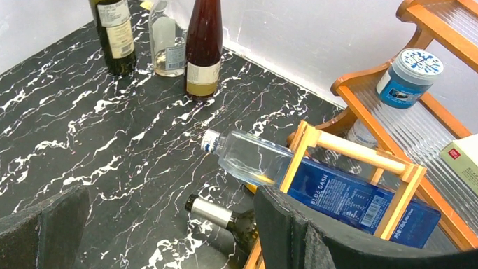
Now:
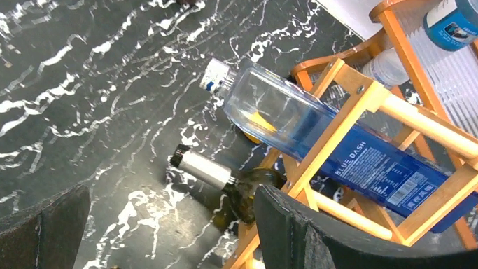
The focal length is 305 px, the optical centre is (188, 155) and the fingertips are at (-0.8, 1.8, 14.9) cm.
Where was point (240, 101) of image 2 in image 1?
[230, 156]
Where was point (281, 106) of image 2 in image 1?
[258, 156]
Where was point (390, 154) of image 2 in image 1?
[349, 182]
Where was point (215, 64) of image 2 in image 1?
[210, 133]
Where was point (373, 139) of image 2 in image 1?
[330, 171]
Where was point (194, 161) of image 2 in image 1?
[202, 206]
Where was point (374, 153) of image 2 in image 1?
[337, 183]
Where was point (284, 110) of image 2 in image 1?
[261, 158]
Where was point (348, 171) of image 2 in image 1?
[320, 201]
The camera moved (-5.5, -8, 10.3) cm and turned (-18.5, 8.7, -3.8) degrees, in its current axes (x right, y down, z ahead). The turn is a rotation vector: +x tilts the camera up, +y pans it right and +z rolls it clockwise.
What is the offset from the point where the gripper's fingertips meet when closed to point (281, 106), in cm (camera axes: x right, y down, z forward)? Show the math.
Same point in image 1: (258, 156)
Lens distortion: small
Without the rotation = (258, 156) rotated by (18.5, -8.7, 3.8) degrees = (216, 58)
Parallax in x = 216 - 281 = -65 px
Pixels from centre = 216 - 188 = 28 px
Depth = (focal length * move right - pixels from centre * move ahead) / parallax = (305 * (-5.5) - 28 * 10.3) / (-65) = (-1677.5 - 288.4) / (-65) = -1965.9 / (-65) = 30.2 cm
Right of the camera = (x - centre x) * depth / focal length = (281 - 188) * 30.2 / 305 = 9.2 cm
Down from the camera = (y - centre y) * depth / focal length = (106 - 155) * 30.2 / 305 = -4.9 cm
Offset = (right, down, depth) - fingertips = (9.2, -4.9, 30.2) - (-0.8, 1.8, 14.9) = (10.0, -6.7, 15.3) cm
Between the fingers? no
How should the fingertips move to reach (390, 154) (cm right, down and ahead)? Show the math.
Same point in image 1: (349, 182)
Lens distortion: small
Without the rotation = (349, 182) rotated by (18.5, -8.7, 3.8) degrees = (297, 92)
Parallax in x = 297 - 390 = -93 px
Pixels from centre = 297 - 188 = 109 px
Depth = (focal length * move right - pixels from centre * move ahead) / parallax = (305 * (-5.5) - 109 * 10.3) / (-93) = (-1677.5 - 1122.7) / (-93) = -2800.2 / (-93) = 30.1 cm
Right of the camera: about 20.3 cm
Down from the camera: about -0.1 cm
Offset = (right, down, depth) - fingertips = (20.3, -0.1, 30.1) - (-0.8, 1.8, 14.9) = (21.1, -1.9, 15.2) cm
Between the fingers? no
